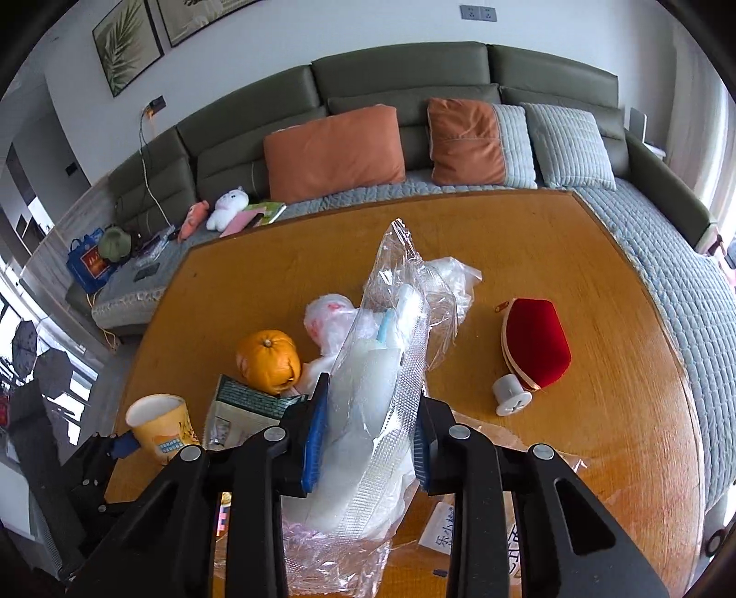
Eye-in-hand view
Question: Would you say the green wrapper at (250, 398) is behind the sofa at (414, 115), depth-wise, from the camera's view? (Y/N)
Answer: N

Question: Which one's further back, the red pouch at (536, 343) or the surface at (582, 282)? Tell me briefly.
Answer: The surface at (582, 282) is the more distant one.

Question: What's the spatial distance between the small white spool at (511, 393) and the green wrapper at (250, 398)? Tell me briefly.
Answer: roughly 21.9cm

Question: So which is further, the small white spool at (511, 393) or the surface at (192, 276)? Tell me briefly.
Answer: It's the surface at (192, 276).

